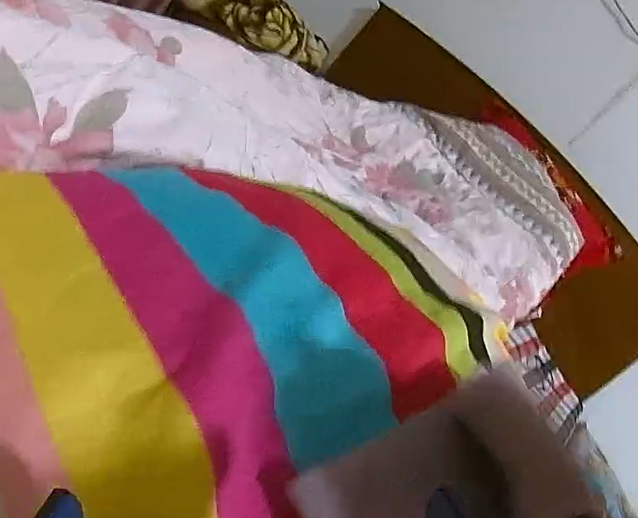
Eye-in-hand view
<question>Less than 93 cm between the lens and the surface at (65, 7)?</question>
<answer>yes</answer>
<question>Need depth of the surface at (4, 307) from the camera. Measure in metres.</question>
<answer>That's 0.160 m.</answer>
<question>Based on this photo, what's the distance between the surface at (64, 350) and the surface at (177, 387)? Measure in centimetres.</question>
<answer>4.2 cm or so.</answer>
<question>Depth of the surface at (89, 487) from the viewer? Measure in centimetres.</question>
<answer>I'd say 12.8 cm.</answer>
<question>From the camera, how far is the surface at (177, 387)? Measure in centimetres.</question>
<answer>16.7 cm or so.</answer>
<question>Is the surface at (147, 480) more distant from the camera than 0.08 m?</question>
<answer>yes</answer>
